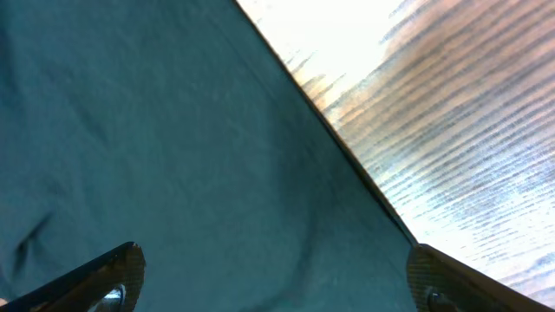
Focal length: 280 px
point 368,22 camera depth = 13.4 centimetres
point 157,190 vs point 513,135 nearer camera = Point 513,135
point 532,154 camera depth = 13.2 centimetres
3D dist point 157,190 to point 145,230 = 5.5 centimetres
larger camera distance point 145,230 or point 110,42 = Point 145,230
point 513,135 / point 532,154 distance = 1.3 centimetres
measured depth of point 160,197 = 23.6 centimetres
